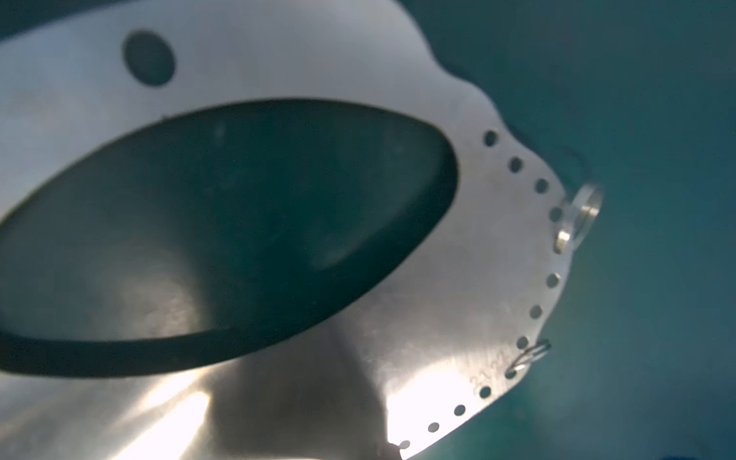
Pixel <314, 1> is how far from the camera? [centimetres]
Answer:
7.2 centimetres.
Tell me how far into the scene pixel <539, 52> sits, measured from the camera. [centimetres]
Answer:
8.9 centimetres.
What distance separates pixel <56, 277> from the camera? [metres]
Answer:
0.074 metres.
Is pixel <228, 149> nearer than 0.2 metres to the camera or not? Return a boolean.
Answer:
True
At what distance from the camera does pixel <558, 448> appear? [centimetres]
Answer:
14.0 centimetres.
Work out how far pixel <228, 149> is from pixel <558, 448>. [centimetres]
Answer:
17.5 centimetres.
